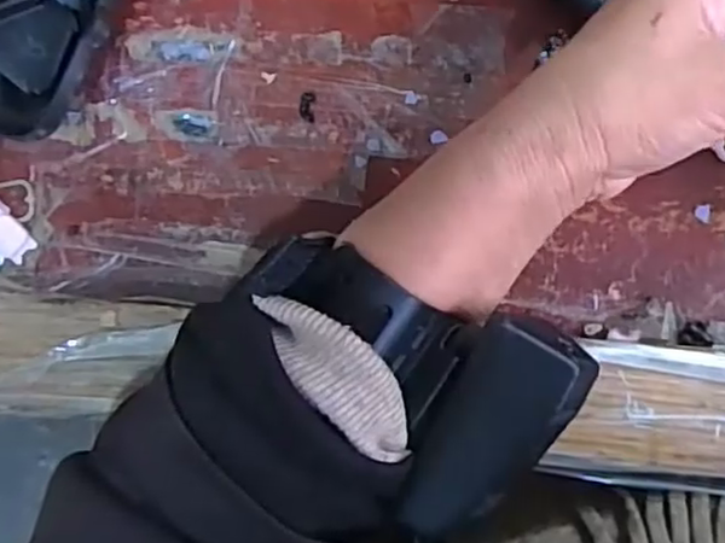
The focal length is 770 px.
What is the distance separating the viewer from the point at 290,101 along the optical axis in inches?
12.17

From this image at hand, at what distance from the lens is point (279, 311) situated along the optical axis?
228mm

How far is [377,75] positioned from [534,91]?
0.100 m

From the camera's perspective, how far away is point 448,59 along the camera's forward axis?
298mm

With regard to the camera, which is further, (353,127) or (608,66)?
(353,127)

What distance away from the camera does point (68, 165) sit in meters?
0.325

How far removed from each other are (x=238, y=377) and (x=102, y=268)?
0.121 m

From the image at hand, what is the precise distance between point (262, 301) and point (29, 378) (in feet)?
0.437

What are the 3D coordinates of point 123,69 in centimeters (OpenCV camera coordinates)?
(-10.1, -8.6, 32.0)

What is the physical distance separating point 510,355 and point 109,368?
16.6cm

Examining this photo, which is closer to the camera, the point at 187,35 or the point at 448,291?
the point at 448,291

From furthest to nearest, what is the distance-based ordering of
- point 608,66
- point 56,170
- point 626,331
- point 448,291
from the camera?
1. point 56,170
2. point 626,331
3. point 448,291
4. point 608,66

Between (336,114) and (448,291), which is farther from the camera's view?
(336,114)

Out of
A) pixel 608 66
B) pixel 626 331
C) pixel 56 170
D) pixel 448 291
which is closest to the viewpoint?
pixel 608 66

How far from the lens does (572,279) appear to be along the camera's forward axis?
0.297 m

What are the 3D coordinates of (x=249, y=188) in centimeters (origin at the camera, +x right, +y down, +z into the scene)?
(-4.6, -3.5, 31.4)

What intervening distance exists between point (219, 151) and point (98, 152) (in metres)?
0.053

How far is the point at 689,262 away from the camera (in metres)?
0.289

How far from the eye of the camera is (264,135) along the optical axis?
0.311 metres

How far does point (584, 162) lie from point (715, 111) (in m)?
0.038

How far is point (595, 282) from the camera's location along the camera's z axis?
295mm

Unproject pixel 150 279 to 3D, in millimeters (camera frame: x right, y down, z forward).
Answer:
(-85, 1, 321)

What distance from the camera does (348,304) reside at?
0.225m
